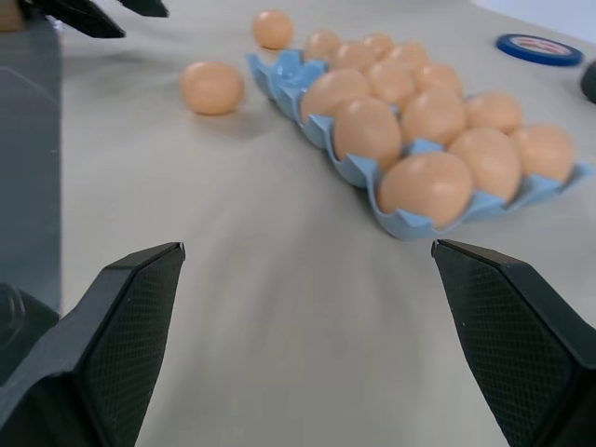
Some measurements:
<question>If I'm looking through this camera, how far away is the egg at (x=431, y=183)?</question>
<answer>It's about 17.4 centimeters away.</answer>
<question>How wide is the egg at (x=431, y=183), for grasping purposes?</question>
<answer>Roughly 4.3 centimeters.</answer>
